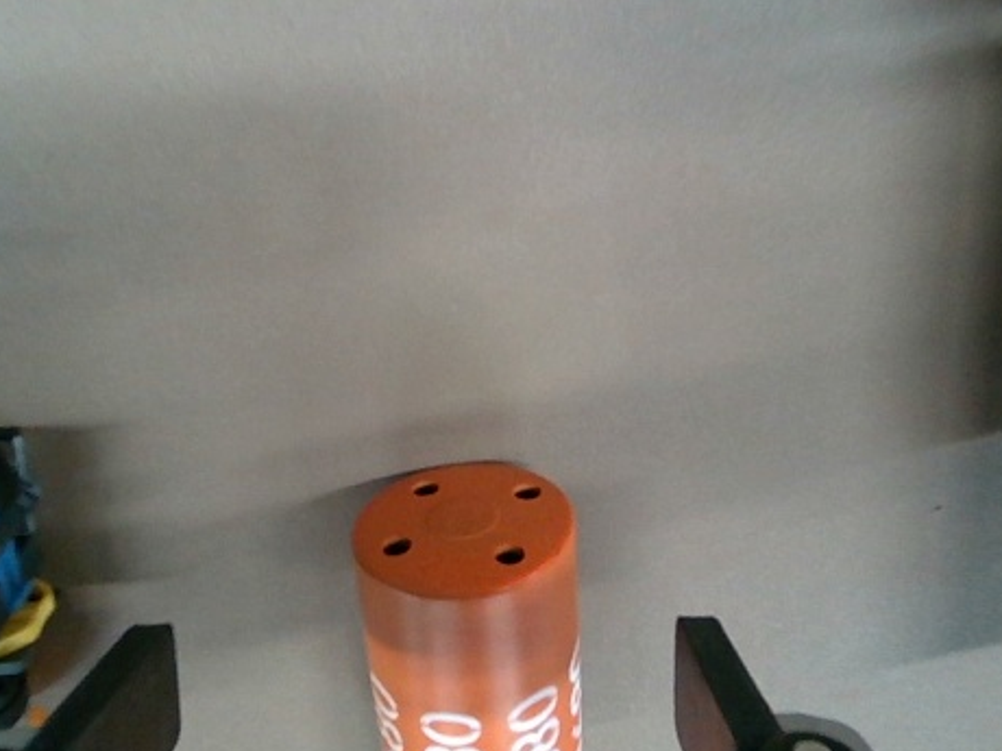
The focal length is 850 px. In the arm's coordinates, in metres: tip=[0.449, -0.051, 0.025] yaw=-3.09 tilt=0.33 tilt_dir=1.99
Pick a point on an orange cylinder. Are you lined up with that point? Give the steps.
Orange cylinder: at (465, 549)
Where the gripper would land: (430, 639)
Gap right in the image: about 0.008 m
Gap up in the image: about 0.017 m
Image right, in the arm's axes = (cos(yaw), sin(yaw)) = (cos(-3.09), sin(-3.09)) = (-0.999, -0.052)
Image up, in the arm's axes = (-sin(yaw), cos(yaw)) = (0.052, -0.999)
Move = gap right * image right + gap up * image up = 0.008 * (-0.999, -0.052) + 0.017 * (0.052, -0.999) = (-0.007, -0.017) m
Target = tip + move = (0.449, -0.051) + (-0.007, -0.017) = (0.442, -0.068) m
Length of the move = sqrt((-0.007)^2 + (-0.017)^2) = 0.018 m
Lined up (within 0.02 m)? 0.018 < 0.02, so yes
